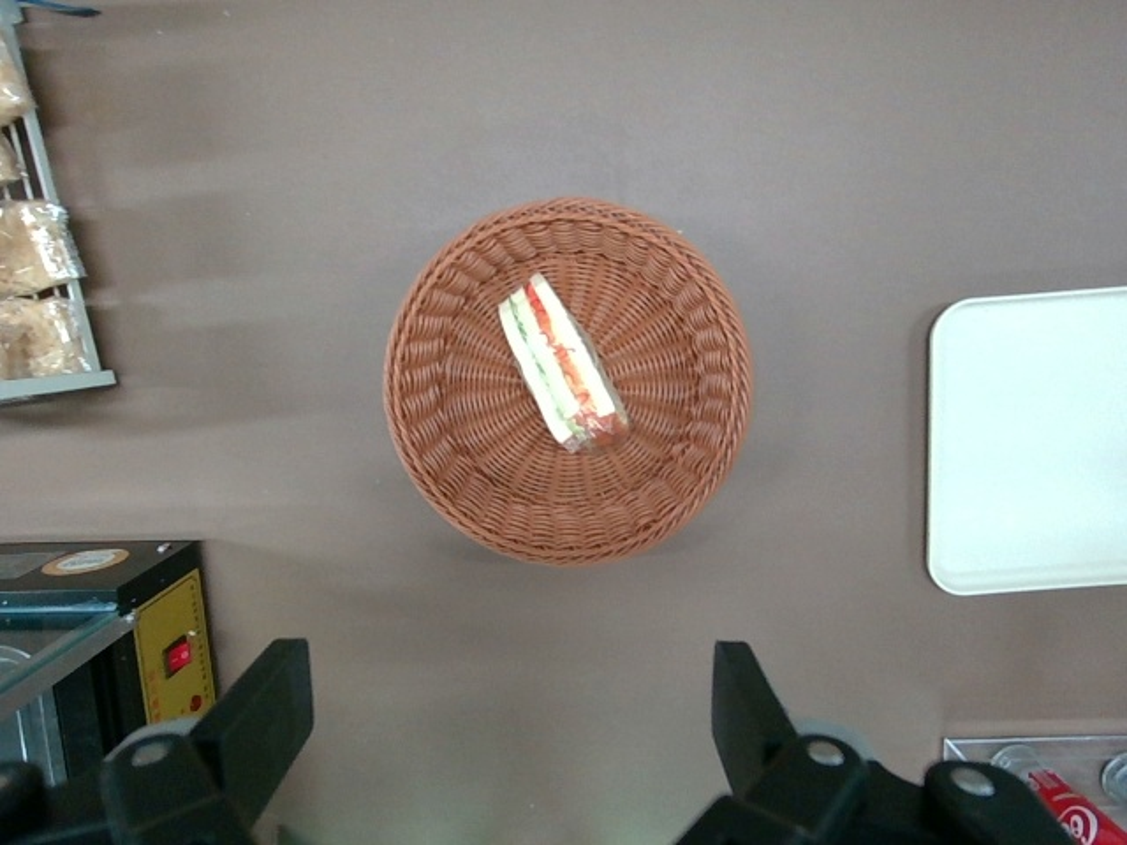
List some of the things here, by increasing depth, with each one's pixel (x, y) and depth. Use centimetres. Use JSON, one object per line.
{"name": "wrapped sandwich", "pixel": [578, 404], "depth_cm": 47.9}
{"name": "gray metal rack", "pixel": [32, 388], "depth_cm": 53.6}
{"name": "packaged bread", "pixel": [37, 250], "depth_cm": 54.4}
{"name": "packaged bread", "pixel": [37, 337], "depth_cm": 55.2}
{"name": "brown wicker basket", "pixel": [664, 326], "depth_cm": 57.6}
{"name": "white plastic tray", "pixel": [1027, 474], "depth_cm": 60.4}

